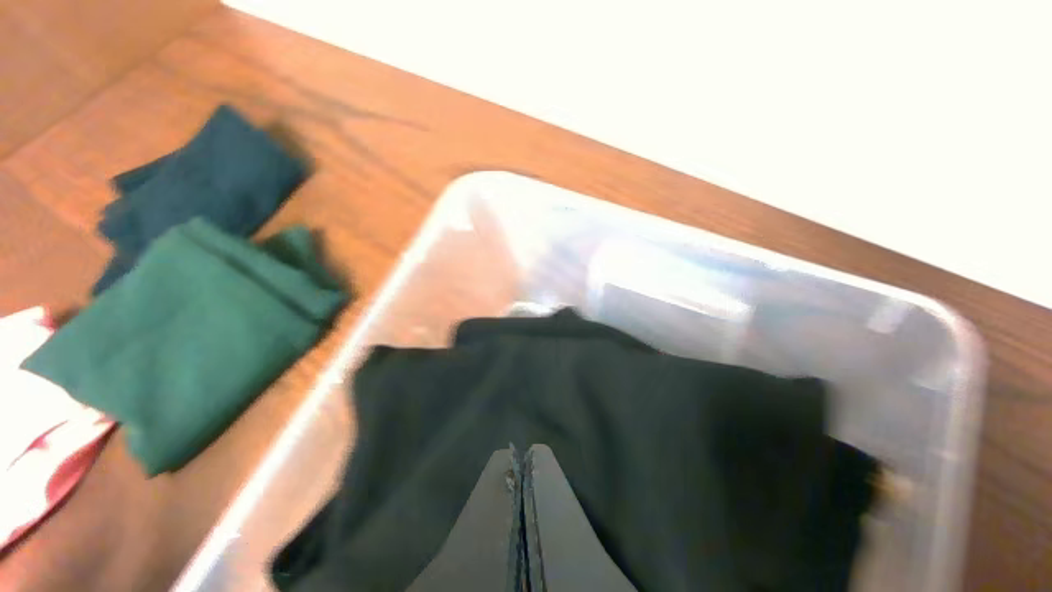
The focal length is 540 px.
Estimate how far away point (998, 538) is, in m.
0.308
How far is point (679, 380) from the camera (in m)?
0.255
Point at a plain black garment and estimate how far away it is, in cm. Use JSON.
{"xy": [725, 494], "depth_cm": 22.2}
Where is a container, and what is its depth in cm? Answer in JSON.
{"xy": [523, 249], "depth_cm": 36.0}
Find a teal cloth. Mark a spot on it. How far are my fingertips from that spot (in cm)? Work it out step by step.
Where the fingertips would meet: at (520, 489), depth ≈ 9.5 cm
Teal cloth: at (166, 356), depth ≈ 37.7 cm
Ahead = object depth - fingertip depth = 37.7 - 9.5 = 28.2 cm
Right of the fingertips ≈ -25.2 cm
Down from the fingertips ≈ 0.9 cm
Distance = √(ahead² + right² + down²) = √(28.2² + (-25.2)² + 0.9²) = 37.8 cm
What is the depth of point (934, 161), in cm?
34.2
